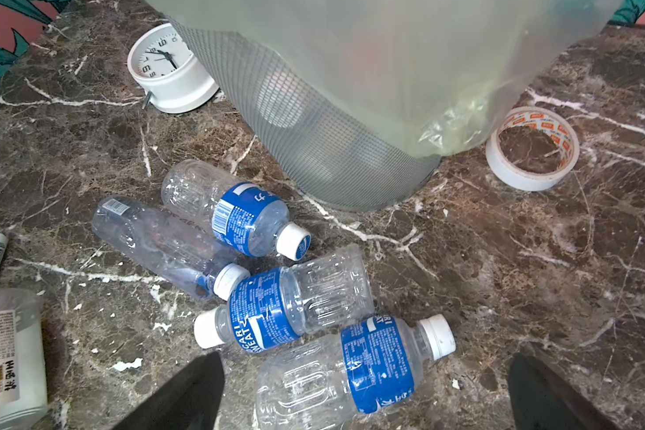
In this frame rotated by 180 degrees, is the white-labelled bottle at (207, 195) to the right or left of the tape roll at (535, 118)?
Answer:
right
If a caption for this image read 'the tape roll at (535, 118) is on the right, the blue-labelled bottle at (286, 303) is on the left', would the caption contain an error?
Answer:
no
Shifting the gripper to the camera's left: is that moving closer to the blue-labelled bottle at (286, 303)?
Answer:
yes
Suppose you tipped the photo onto its side so its top edge faced right. Which of the blue-labelled bottle at (286, 303) or the tape roll at (535, 118) would sit nearer the left edge?
Answer:
the blue-labelled bottle
